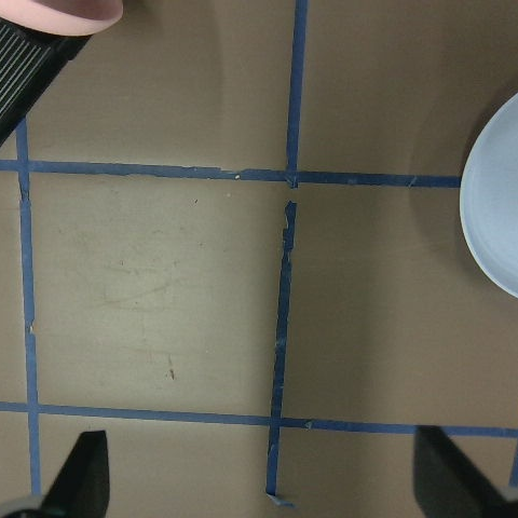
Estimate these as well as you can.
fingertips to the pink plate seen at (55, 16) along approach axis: 15.7 centimeters
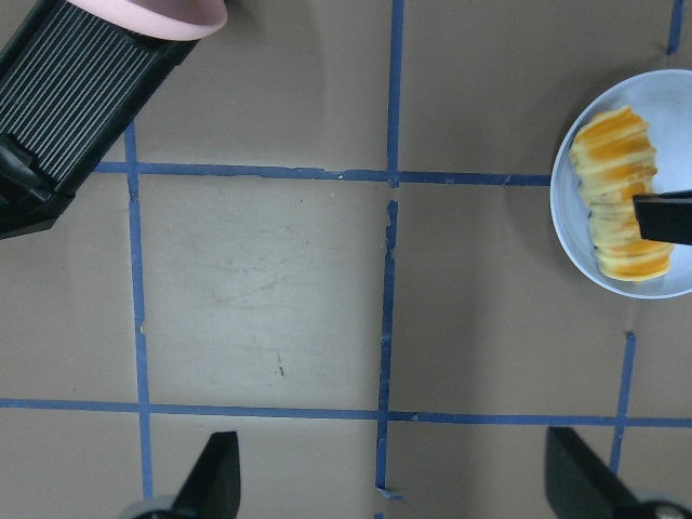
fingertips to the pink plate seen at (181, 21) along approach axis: 18.5 centimeters
